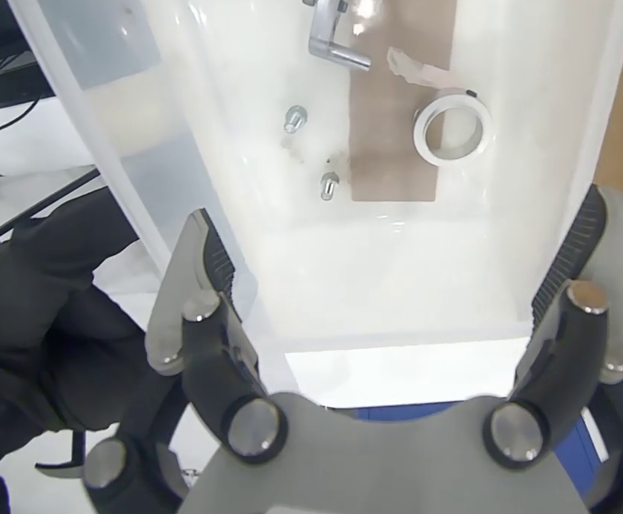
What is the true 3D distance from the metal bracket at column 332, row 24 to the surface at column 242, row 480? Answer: 177mm
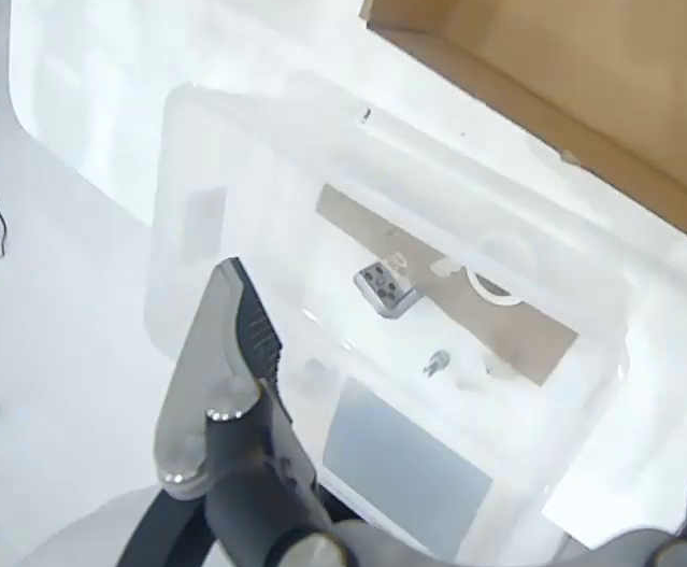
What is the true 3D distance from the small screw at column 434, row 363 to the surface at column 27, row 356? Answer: 2564mm
